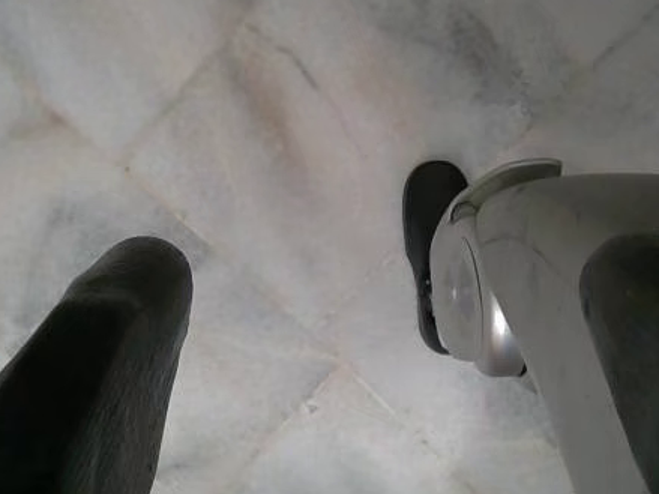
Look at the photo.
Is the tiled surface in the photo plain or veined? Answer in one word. Veined
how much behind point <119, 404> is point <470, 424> 21.9 in.
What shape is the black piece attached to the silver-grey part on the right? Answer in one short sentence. It is long and narrow with rounded ends.
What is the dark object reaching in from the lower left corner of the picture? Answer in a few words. Probably a gripper finger
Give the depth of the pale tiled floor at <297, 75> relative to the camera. 23.3 in.
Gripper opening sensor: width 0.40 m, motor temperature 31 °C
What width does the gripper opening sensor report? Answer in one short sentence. The sensor reports a width of 0.40 m.
